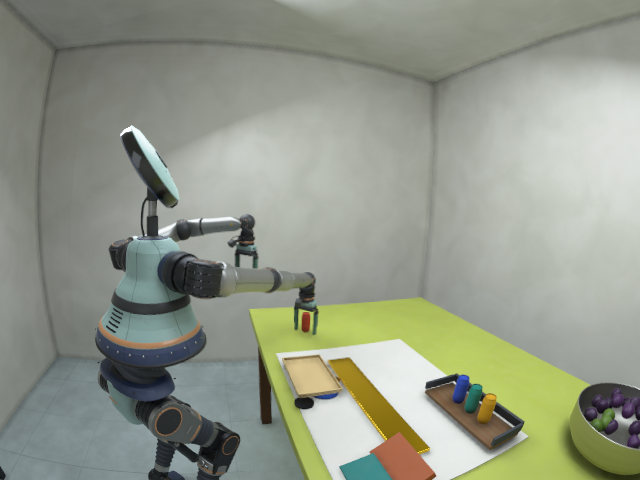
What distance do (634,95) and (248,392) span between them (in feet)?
9.717

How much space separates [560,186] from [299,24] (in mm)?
1927

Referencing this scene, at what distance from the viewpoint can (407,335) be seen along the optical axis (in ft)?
4.606

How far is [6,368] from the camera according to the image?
1169 millimetres

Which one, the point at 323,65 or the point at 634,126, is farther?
the point at 323,65

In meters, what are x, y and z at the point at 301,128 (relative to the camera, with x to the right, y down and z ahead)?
(-0.139, -0.840, 2.289)

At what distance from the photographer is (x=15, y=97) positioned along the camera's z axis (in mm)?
1221

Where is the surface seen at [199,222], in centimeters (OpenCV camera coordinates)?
(-49.2, -7.1, 123.2)

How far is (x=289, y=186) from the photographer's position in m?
2.330

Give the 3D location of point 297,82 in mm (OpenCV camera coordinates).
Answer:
(-172, -1204, 2221)

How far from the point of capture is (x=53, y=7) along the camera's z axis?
1.047 meters

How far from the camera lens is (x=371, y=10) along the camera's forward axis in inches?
60.27

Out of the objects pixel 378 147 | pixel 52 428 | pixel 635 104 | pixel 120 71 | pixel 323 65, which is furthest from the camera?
pixel 378 147

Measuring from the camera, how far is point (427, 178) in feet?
8.852

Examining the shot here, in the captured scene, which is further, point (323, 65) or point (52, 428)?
point (323, 65)

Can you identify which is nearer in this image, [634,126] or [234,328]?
[634,126]

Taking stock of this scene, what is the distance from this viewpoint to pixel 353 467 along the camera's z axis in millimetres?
600

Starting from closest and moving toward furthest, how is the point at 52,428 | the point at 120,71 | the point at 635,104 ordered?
1. the point at 635,104
2. the point at 52,428
3. the point at 120,71

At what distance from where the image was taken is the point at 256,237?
231.0 centimetres

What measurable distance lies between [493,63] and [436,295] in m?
1.986

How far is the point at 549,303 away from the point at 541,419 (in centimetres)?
111.0

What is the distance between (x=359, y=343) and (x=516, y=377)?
678 mm

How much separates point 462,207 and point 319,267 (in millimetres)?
1242
